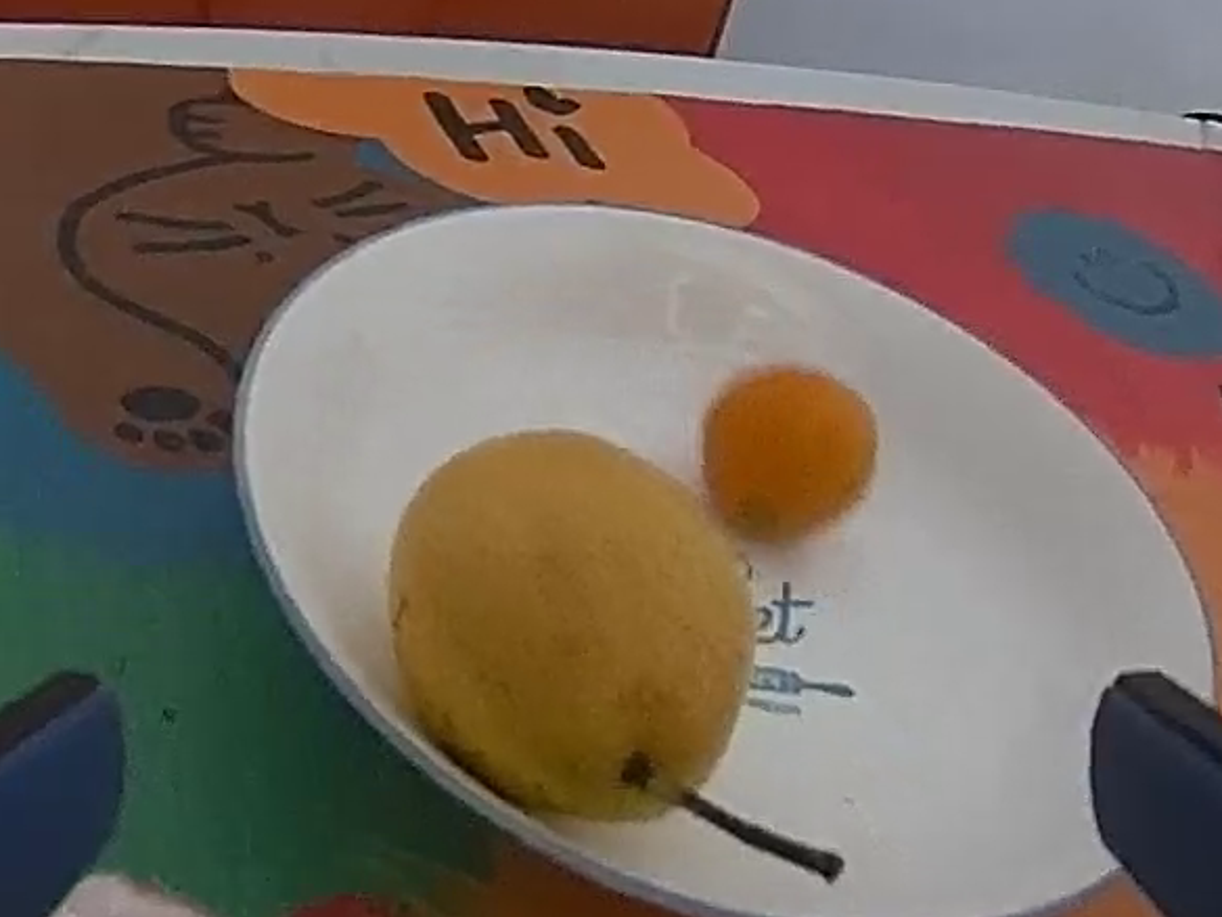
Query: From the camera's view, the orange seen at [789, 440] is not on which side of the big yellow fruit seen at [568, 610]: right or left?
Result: left
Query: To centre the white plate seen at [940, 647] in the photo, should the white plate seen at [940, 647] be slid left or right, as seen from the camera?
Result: left
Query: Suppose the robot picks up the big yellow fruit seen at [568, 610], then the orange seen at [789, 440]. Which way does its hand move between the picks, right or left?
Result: right
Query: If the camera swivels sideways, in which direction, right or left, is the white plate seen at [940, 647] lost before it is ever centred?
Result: left
